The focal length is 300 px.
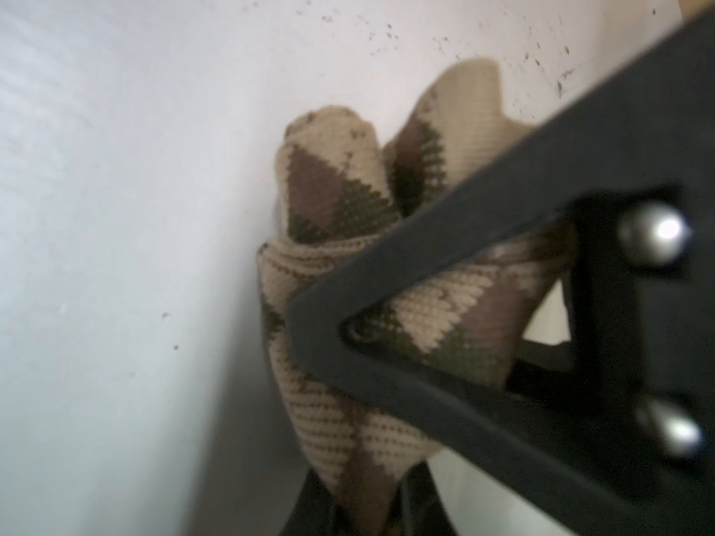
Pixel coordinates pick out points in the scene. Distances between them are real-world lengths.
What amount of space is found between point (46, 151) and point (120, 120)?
15 millimetres

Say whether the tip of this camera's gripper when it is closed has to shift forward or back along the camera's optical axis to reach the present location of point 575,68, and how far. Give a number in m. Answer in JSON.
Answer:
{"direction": "forward", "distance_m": 0.120}

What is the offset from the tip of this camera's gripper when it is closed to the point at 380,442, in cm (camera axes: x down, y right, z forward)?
(-1.5, 0.3, -3.4)

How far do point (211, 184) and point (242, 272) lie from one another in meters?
0.024

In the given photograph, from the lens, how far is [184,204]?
7.7 cm

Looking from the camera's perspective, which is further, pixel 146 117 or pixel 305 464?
pixel 305 464

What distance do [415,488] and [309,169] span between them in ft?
0.215

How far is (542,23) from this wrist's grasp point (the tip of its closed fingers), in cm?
24.5

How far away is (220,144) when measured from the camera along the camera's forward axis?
0.082m

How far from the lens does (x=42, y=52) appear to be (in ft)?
0.207

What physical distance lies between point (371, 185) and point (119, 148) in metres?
0.059

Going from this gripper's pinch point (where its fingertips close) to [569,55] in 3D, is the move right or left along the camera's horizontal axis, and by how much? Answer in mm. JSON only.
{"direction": "right", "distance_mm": 151}

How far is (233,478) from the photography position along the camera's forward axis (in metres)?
0.088

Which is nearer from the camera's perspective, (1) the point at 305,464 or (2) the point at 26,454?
(2) the point at 26,454

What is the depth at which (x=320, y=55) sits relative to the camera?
9.8cm

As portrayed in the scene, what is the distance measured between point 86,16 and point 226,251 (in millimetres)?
55

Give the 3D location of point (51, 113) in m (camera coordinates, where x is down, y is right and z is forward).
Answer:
(-0.030, -0.064, 0.064)

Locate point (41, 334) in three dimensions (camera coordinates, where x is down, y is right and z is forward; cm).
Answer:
(1.3, -6.5, 6.4)

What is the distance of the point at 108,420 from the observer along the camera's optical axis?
7.1 centimetres

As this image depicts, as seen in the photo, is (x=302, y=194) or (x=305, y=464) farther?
(x=305, y=464)

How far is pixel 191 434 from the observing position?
8.2cm

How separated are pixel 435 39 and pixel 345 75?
2.20 inches

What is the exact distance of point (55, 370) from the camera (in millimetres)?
66

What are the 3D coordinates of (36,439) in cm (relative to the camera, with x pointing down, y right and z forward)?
(3.3, -6.6, 6.5)

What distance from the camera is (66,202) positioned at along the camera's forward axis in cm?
6.6
